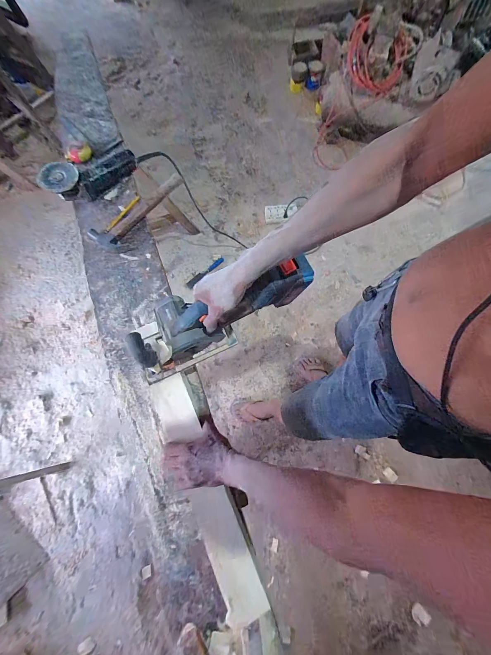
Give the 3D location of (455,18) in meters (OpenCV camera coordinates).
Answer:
(1.202, -1.765, 1.537)

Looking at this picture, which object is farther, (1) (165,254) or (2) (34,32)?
(2) (34,32)

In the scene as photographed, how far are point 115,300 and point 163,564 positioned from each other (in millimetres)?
641

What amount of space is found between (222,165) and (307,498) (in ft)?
6.01

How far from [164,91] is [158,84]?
93 mm

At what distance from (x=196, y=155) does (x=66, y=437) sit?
1.78 m

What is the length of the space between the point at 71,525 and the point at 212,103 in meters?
2.50

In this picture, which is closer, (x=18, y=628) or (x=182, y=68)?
(x=18, y=628)

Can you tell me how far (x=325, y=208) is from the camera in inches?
14.97

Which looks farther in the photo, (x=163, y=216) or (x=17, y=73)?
(x=17, y=73)

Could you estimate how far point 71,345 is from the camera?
141.7cm

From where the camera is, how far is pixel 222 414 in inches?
50.92

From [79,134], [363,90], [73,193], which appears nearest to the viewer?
[73,193]

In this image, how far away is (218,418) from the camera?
128.4cm

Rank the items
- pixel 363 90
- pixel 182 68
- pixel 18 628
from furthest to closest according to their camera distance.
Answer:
pixel 182 68, pixel 363 90, pixel 18 628

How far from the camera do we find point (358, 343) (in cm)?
54.5

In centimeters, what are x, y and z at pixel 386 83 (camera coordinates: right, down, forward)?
(73.7, -127.4, 140.3)

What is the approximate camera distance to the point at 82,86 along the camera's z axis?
944mm

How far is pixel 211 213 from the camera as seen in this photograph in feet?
5.25

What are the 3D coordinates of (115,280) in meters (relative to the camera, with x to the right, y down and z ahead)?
(-0.372, -0.135, 0.769)

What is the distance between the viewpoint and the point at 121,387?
68.6 cm

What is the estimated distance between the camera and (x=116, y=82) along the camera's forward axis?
6.091ft

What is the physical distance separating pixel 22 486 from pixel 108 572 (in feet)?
1.78
